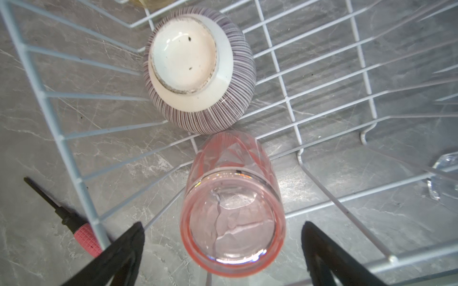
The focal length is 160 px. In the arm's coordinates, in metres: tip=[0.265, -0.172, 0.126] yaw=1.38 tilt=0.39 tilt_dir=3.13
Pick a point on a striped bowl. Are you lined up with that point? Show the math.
Striped bowl: pixel (199, 69)
Where the gripper would land: (221, 233)
Error right in the picture ~ -0.019 m
Error up in the picture ~ 0.097 m
Picture right, in the arm's axes = (cos(yaw), sin(yaw)) = (cos(1.38), sin(1.38)) = (0.190, 0.982)
Picture up, in the arm's axes = (-sin(yaw), cos(yaw)) = (-0.982, 0.190)
Move = error right * picture right + error up * picture up = -0.019 * (0.190, 0.982) + 0.097 * (-0.982, 0.190) = (-0.099, 0.000) m
Target = tip + move = (0.265, -0.172) + (-0.099, 0.000) = (0.166, -0.172) m
Distance to move = sqrt((-0.099)**2 + 0.000**2) = 0.099 m
Lined up (within 0.02 m)? 0.099 >= 0.02, so no
